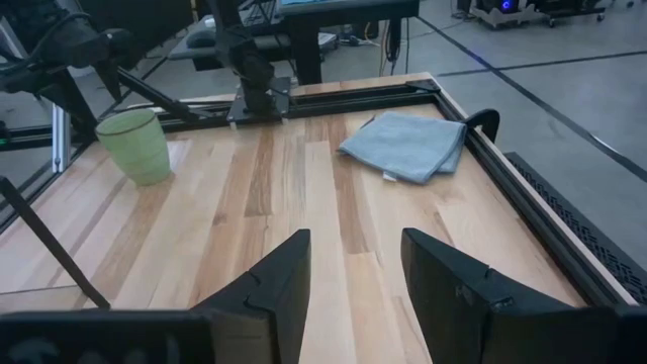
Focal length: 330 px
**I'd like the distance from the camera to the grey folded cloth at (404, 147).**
Roughly 0.536 metres.

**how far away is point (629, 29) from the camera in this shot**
Roughly 3.271 metres.

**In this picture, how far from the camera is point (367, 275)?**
Roughly 0.364 metres.

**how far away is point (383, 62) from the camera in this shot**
Roughly 1.526 metres.

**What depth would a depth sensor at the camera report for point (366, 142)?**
Roughly 0.553 metres.

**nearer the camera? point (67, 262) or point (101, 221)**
Point (67, 262).

